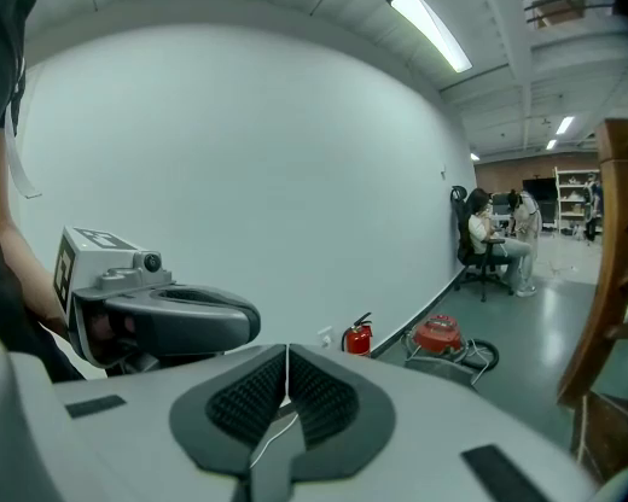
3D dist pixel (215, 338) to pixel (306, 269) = 75.8 cm
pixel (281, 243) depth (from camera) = 76.8 cm
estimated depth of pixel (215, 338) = 8.1 cm
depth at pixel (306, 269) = 83.8 cm
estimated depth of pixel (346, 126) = 94.2 cm
